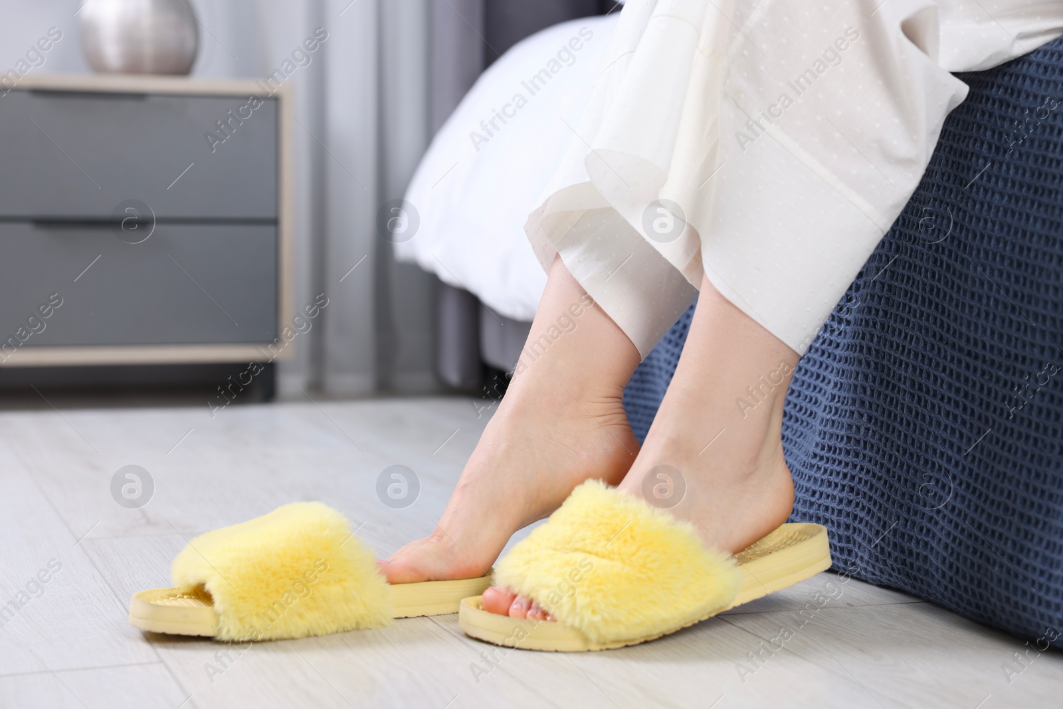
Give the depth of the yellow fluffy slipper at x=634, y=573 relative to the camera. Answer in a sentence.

Looking through the camera, the yellow fluffy slipper at x=634, y=573 is about 99.5 centimeters away.

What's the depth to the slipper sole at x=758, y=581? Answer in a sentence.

The distance between the camera and the slipper sole at x=758, y=581 comes out to 105.2 centimeters.

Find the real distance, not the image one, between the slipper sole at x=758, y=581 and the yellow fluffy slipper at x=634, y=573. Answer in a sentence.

The estimated distance from the yellow fluffy slipper at x=634, y=573 to the slipper sole at x=758, y=581 is 10.4 centimeters.

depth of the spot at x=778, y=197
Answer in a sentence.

The camera sees the spot at x=778, y=197 at a depth of 103.2 centimeters.

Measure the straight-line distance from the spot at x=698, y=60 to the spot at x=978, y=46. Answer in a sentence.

Going straight from the spot at x=698, y=60 to the spot at x=978, y=46 covers 19.2 centimeters.

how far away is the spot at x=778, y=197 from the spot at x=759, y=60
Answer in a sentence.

Going straight from the spot at x=759, y=60 to the spot at x=778, y=197 covers 9.4 centimeters.

